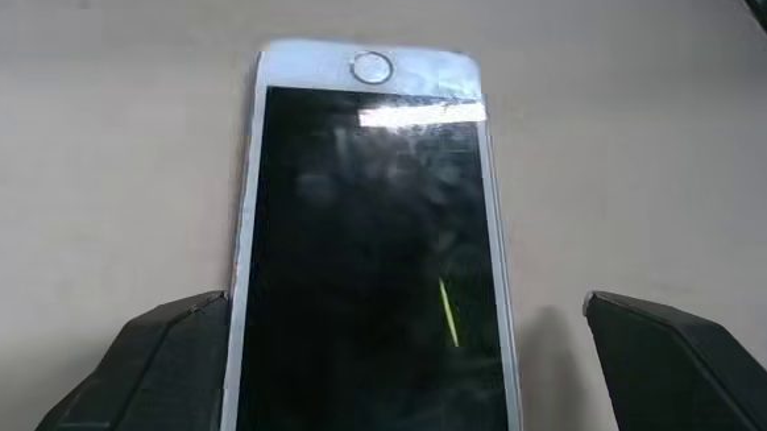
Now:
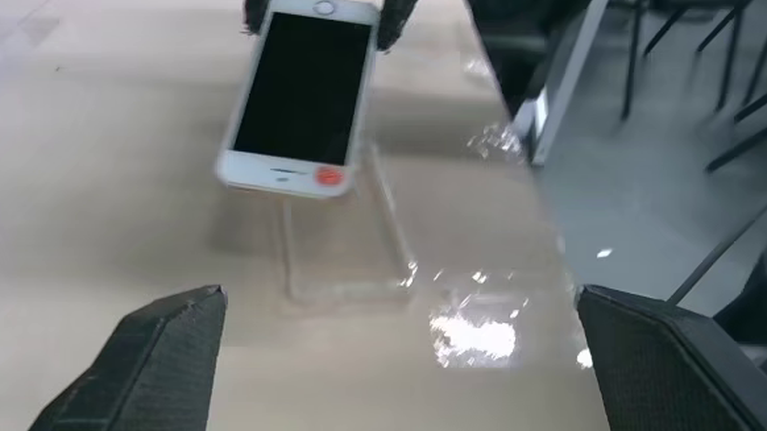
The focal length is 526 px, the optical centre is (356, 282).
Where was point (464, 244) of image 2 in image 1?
out of view
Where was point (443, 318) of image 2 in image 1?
out of view
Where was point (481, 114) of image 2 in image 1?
out of view
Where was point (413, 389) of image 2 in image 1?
out of view
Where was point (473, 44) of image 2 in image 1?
out of view
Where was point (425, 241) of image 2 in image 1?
out of view
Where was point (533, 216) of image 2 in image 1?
out of view
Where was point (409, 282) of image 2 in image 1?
out of view
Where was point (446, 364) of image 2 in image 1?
out of view
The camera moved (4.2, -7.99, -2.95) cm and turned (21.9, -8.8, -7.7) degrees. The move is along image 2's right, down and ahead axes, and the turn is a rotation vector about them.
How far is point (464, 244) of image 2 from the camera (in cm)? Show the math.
Same point in image 1: out of view, so can't triangulate
Depth by eye: about 25.9 cm
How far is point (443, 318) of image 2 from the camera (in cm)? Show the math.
Same point in image 1: out of view, so can't triangulate
Depth by eye: about 22.6 cm
